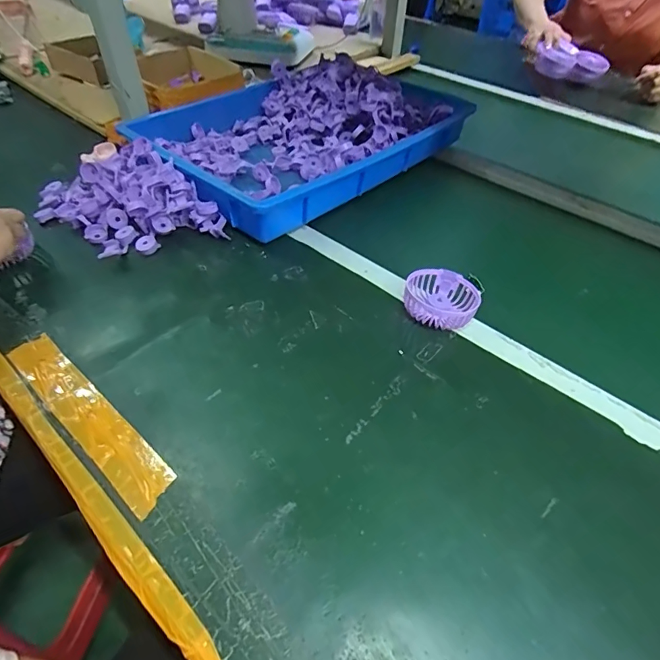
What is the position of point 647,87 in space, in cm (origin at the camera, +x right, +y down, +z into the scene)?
(73.1, -55.8, 101.8)

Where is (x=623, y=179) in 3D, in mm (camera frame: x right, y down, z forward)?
(691, -355, 1041)

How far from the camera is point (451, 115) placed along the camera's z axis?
31.40 inches

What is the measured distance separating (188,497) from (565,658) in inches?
12.59

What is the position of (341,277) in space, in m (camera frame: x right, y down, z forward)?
(0.016, -0.071, 0.594)

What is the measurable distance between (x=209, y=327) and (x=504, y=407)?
34.0 cm

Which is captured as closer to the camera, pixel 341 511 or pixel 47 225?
pixel 341 511

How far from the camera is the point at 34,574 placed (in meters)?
1.03

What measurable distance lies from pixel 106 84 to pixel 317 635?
1.07 m

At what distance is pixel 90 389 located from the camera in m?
0.47

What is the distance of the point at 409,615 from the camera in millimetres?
340

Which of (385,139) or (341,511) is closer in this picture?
(341,511)

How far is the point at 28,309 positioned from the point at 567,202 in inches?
32.82

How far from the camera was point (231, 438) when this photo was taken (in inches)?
17.09

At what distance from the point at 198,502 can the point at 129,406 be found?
0.13 metres

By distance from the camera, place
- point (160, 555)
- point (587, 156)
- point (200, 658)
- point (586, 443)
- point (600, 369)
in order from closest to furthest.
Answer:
point (200, 658) < point (160, 555) < point (586, 443) < point (600, 369) < point (587, 156)

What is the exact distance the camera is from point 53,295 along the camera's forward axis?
581mm

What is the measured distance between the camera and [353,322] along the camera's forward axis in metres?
0.54

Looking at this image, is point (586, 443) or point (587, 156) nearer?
point (586, 443)

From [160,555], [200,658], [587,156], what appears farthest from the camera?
[587,156]

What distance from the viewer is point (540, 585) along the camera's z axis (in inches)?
13.79

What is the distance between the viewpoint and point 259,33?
1146 millimetres

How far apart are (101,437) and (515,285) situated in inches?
32.58
